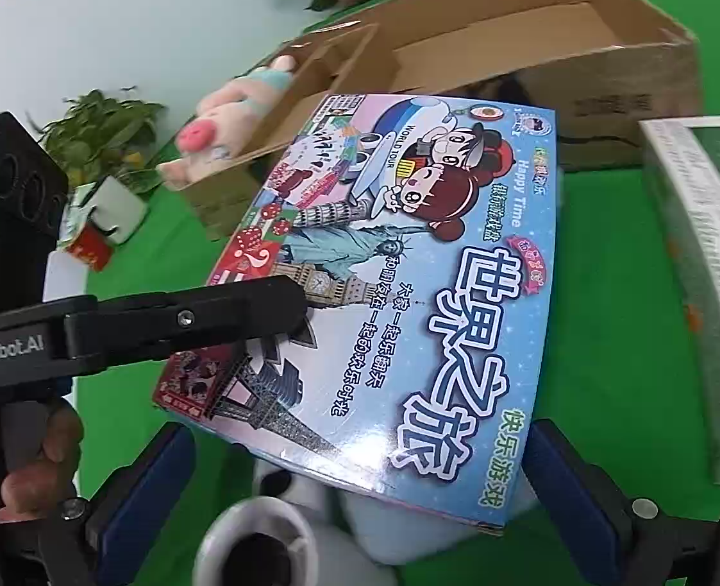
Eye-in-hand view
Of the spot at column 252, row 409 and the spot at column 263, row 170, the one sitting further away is the spot at column 263, row 170.
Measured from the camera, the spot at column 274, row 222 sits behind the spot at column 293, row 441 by 4.8 cm.
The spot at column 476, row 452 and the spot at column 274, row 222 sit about 12.1 cm from each other.
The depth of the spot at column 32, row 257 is 13.7 cm.
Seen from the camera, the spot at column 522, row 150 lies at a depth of 15.5 cm.
